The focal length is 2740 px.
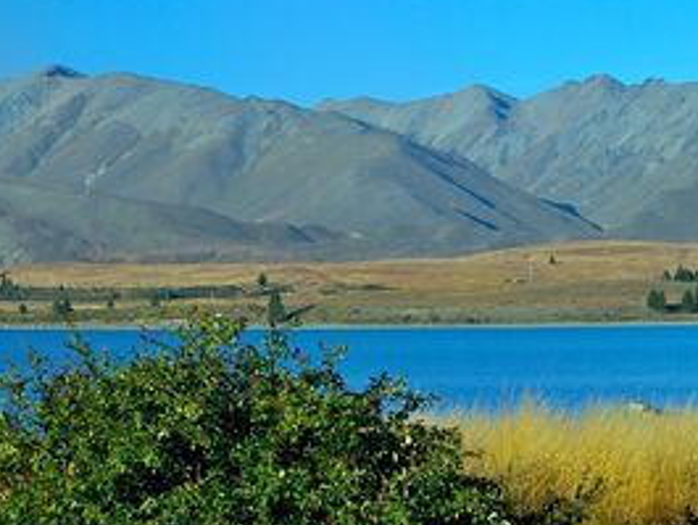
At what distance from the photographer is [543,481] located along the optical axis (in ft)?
51.3

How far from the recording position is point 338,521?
1025cm

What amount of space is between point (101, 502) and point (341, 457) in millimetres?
897

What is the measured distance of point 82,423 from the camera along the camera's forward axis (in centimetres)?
1064

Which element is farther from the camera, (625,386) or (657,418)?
(625,386)

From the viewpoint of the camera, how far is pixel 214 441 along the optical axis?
34.2 feet

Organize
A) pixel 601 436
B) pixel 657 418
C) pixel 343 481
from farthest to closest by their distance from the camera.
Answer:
1. pixel 657 418
2. pixel 601 436
3. pixel 343 481

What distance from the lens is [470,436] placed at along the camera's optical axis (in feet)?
59.0

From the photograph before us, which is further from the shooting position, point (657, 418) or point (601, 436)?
point (657, 418)

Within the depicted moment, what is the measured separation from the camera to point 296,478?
10.2 meters

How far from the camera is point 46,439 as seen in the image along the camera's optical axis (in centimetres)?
1087

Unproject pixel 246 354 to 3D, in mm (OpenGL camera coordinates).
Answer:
(-386, -356, -10807)

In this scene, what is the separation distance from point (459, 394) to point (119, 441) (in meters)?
52.6

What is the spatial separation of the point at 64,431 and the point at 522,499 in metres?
4.23

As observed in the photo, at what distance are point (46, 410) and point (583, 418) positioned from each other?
1067 cm

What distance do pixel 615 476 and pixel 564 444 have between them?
1.31 m

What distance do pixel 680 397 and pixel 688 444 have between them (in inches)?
1561

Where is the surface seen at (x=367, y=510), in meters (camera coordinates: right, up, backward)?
(0.07, -0.91, -10.22)

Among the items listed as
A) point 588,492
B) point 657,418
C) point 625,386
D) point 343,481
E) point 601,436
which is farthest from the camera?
point 625,386

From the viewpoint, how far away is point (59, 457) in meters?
10.7

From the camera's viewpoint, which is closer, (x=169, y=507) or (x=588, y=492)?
(x=169, y=507)

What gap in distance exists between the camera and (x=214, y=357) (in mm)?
10740

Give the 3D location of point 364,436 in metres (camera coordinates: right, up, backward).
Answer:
(0.06, -0.66, -10.50)
